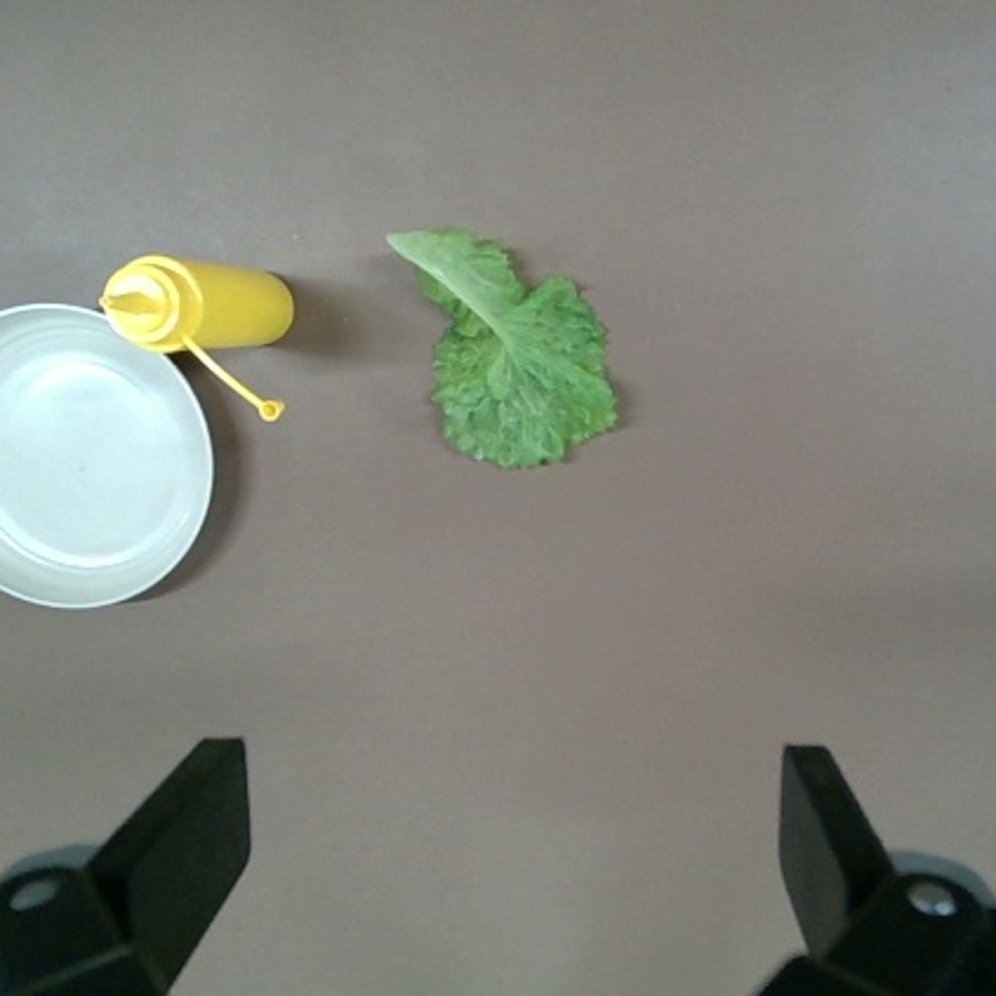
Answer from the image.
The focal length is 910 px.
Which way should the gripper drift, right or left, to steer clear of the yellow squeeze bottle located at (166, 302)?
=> right
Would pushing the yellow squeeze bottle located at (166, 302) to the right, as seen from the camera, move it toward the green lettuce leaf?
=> yes
